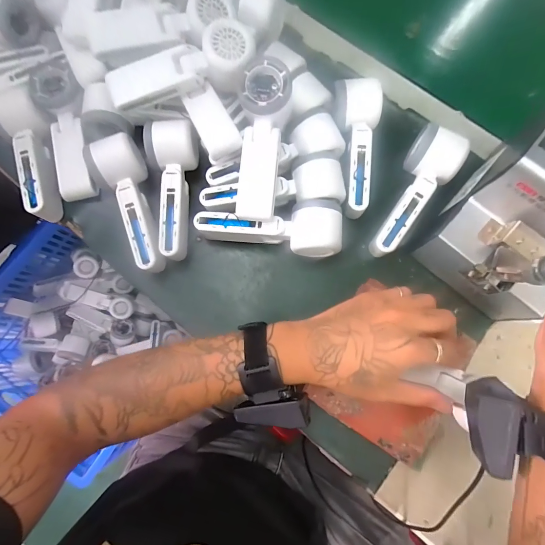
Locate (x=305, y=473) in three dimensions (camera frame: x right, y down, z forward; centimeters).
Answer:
(4.9, 30.0, 48.5)

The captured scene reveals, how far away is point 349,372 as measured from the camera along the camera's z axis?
272mm

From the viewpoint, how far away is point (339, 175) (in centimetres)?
37.5

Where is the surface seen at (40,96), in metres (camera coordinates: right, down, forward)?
(-0.272, -0.206, 0.379)

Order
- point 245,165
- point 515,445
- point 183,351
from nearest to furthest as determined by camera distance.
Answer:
point 515,445
point 183,351
point 245,165

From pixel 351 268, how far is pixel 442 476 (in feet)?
0.803

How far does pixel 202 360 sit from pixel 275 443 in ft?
1.040

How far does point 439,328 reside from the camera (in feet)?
0.918

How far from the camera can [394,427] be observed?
12.64 inches

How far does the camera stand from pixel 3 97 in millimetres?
376

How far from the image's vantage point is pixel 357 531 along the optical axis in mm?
448

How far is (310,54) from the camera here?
44.0 centimetres

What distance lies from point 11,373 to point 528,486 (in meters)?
0.953

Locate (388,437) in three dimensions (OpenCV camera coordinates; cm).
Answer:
(11.5, 16.3, 31.9)

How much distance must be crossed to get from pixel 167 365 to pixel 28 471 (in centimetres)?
11.6

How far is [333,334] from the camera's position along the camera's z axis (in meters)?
0.284

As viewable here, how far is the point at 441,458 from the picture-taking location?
1.143 feet

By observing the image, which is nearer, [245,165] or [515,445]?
[515,445]

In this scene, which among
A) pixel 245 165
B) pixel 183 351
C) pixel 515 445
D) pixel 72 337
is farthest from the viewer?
pixel 72 337

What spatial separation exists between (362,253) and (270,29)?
30.9 cm

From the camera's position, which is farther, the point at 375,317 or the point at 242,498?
the point at 242,498

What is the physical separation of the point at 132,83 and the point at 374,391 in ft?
1.290

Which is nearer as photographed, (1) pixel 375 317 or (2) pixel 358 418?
(1) pixel 375 317
